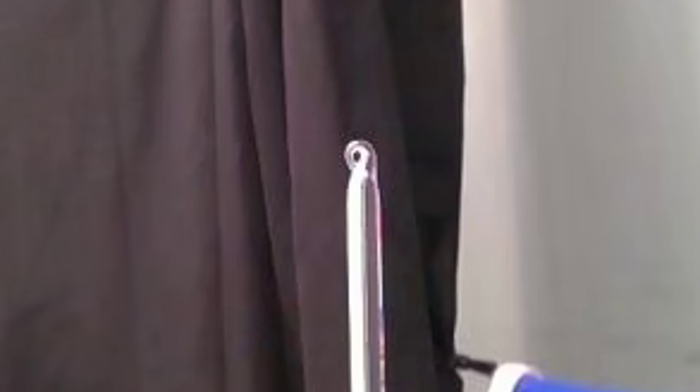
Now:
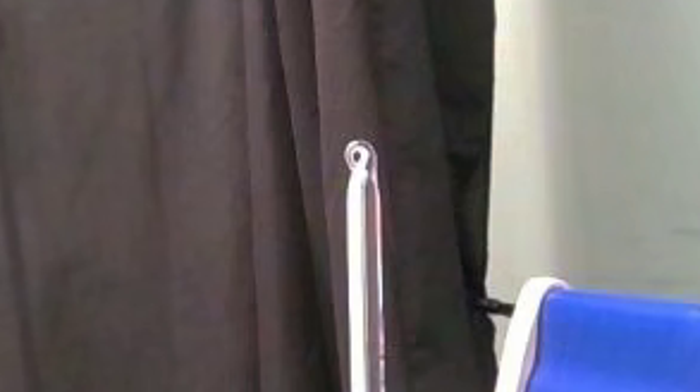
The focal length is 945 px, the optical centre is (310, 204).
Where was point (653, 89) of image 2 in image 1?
[620, 151]
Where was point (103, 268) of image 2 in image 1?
[70, 323]
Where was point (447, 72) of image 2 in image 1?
[417, 128]
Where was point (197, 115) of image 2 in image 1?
[167, 169]
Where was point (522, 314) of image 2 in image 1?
out of view
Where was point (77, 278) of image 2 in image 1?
[43, 332]
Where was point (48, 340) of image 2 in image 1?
out of view
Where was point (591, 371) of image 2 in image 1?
out of view
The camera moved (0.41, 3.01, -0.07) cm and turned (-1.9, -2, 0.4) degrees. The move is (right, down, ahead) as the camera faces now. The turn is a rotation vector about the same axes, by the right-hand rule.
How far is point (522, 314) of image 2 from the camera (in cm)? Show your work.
Match in image 1: out of view, so can't triangulate
Depth by eye ≈ 51.1 cm
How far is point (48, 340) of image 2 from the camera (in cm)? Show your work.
Match in image 1: out of view, so can't triangulate
Depth by eye ≈ 115.5 cm
